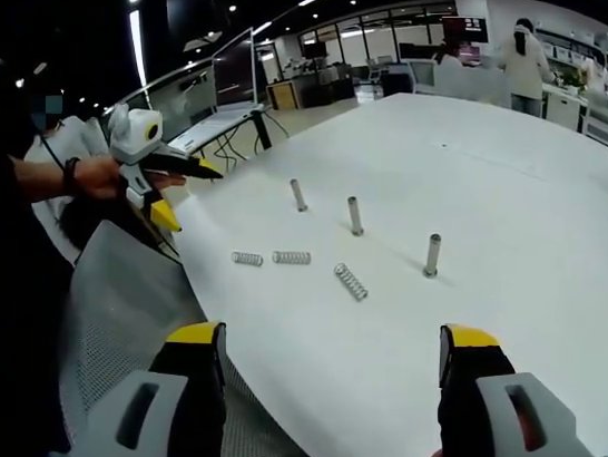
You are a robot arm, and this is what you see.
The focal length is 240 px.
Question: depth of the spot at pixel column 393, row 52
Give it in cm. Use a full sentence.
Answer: Relative to the camera, the spot at pixel column 393, row 52 sits at a depth of 422.8 centimetres.

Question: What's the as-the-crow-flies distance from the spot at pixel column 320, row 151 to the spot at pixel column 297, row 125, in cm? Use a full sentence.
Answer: The distance from the spot at pixel column 320, row 151 to the spot at pixel column 297, row 125 is 344.0 centimetres.

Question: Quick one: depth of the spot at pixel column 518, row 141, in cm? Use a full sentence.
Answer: The depth of the spot at pixel column 518, row 141 is 40.6 centimetres.

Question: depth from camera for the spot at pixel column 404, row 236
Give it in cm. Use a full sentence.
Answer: The distance from the camera to the spot at pixel column 404, row 236 comes out to 29.4 centimetres.

